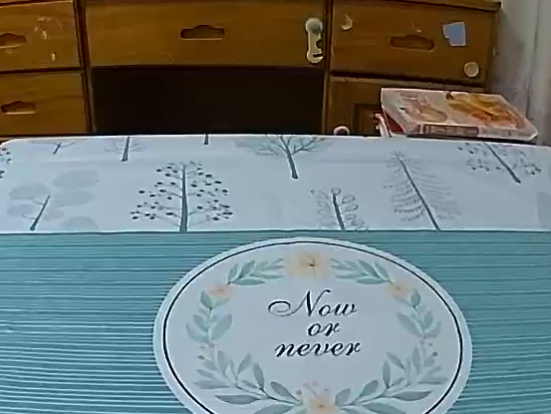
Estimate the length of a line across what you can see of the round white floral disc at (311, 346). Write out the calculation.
True size: about 20.2 cm
Edges: (154, 328), (469, 365)
Size in the image = sqrt((469 - 154)^2 + (365 - 328)^2) = 317 px
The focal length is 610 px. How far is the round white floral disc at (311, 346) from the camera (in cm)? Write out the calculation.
Depth = focal length * true size / size in the image = 610 * 20.2 / 317 = 38.9 cm
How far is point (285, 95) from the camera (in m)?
1.229
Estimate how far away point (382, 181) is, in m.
0.551
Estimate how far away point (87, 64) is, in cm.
122.9
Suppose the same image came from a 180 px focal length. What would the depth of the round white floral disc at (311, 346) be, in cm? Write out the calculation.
Depth = focal length * true size / size in the image = 180 * 20.2 / 317 = 11.5 cm
